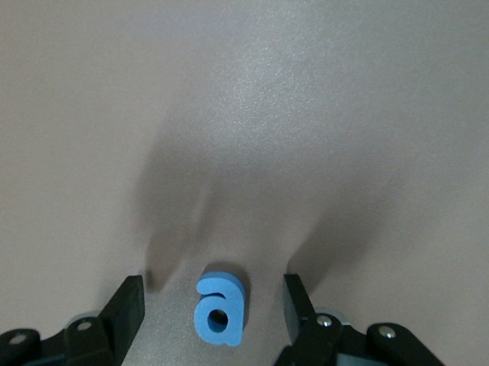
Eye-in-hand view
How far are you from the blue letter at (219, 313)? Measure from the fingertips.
About 1.4cm
